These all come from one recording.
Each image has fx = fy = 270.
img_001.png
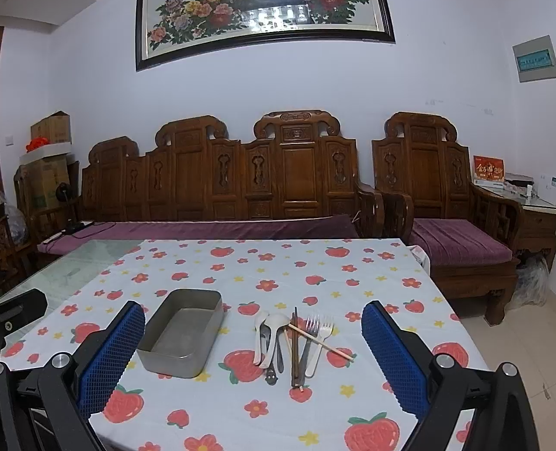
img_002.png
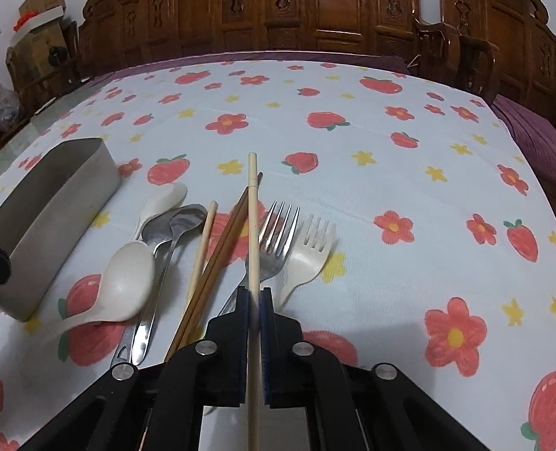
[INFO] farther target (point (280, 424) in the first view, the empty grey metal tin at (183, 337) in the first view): The empty grey metal tin at (183, 337) in the first view.
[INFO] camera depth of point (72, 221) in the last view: 19.9 centimeters.
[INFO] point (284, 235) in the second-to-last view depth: 131.6 centimeters.
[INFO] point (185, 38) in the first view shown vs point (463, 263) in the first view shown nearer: Point (463, 263) in the first view shown.
